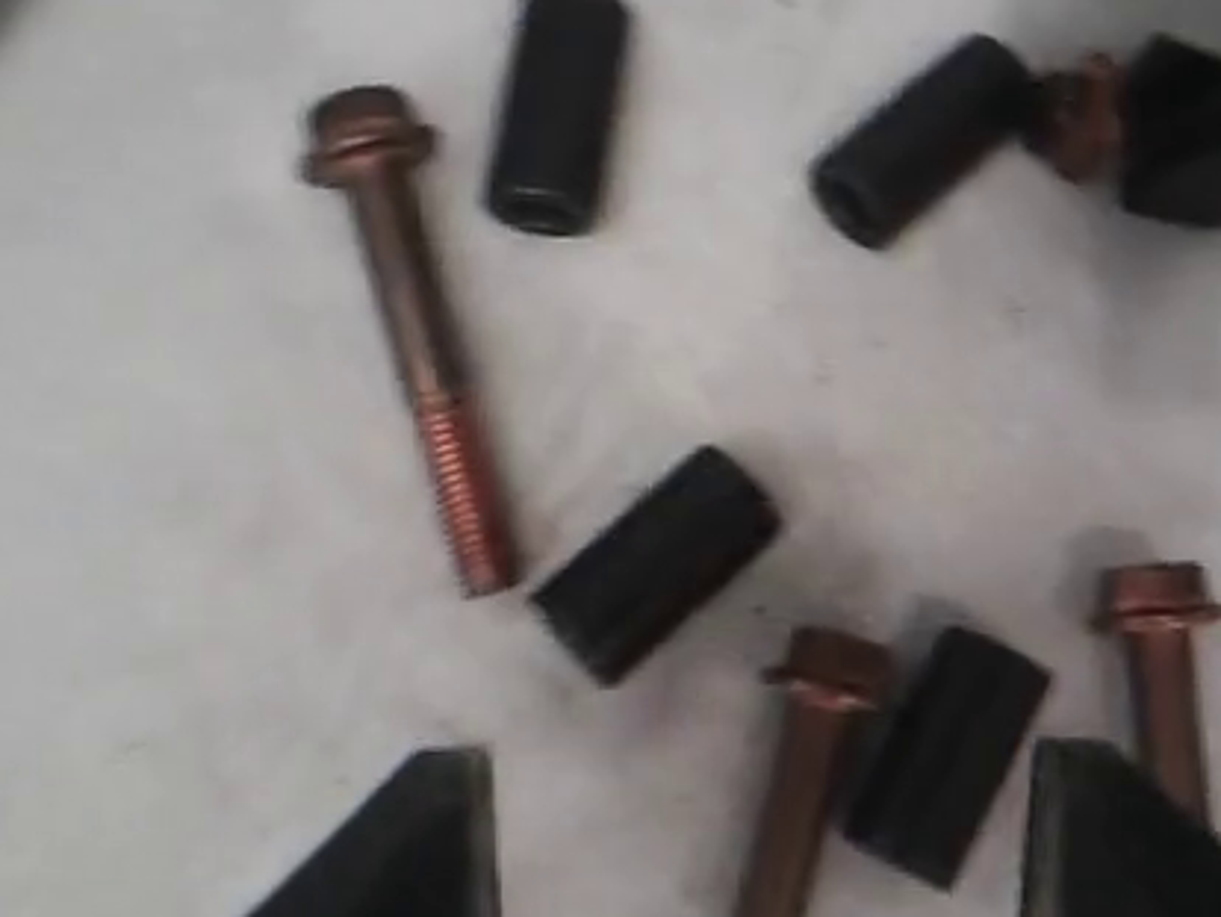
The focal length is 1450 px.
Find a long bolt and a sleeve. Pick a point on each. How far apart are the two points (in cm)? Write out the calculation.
Long bolt: at (420, 325), depth ~ 20.5 cm
Sleeve: at (948, 756), depth ~ 20.2 cm
Offset in the image plane ~ 9.5 cm
Depth offset = 20.5 - 20.2 = 0.3 cm
Straight-line distance = sqrt(offset in the image plane**2 + depth offset**2) = sqrt(9.5**2 + 0.3**2) = 9.5 cm
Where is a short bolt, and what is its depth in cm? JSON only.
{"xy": [1160, 676], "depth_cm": 21.5}
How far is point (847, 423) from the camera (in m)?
0.224
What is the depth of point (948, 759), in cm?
20.2
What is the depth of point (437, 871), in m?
0.098
